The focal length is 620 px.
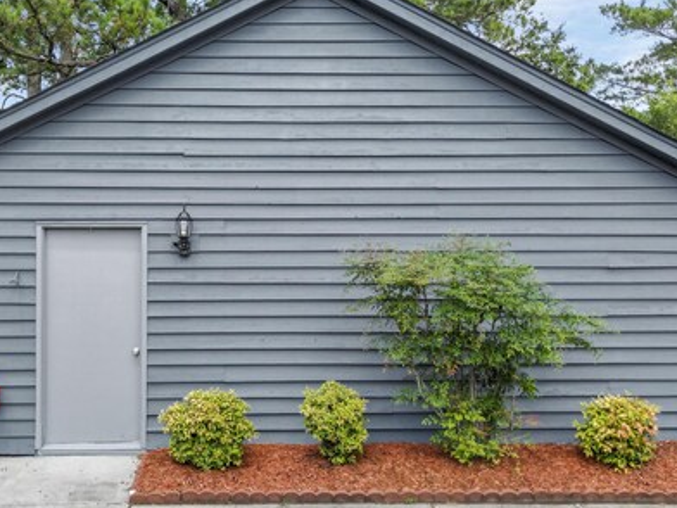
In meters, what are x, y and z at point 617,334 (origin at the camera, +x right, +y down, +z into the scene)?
(2.84, 0.83, 6.55)

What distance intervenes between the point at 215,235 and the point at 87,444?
96.8 inches

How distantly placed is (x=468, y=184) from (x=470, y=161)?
0.23 m

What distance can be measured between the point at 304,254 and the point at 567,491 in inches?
123

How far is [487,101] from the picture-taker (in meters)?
6.45

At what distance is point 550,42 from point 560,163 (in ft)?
43.4

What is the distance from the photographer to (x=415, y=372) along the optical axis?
18.6ft

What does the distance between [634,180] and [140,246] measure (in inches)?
200

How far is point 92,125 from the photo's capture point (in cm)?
593

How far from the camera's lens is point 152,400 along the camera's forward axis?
237 inches

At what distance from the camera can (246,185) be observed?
6.18 metres

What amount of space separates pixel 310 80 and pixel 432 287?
2.43 meters

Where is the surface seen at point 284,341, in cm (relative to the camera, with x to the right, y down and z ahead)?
(-56, 88, 617)

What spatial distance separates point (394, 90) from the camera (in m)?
6.37

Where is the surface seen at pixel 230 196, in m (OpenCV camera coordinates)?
(-1.10, -0.58, 6.16)

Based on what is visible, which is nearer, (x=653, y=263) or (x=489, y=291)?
(x=489, y=291)

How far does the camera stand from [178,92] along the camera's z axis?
608cm

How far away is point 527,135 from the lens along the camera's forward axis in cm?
648

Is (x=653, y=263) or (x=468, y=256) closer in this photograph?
(x=468, y=256)

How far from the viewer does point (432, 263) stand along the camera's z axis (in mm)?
5481

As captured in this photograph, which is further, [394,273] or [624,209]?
[624,209]
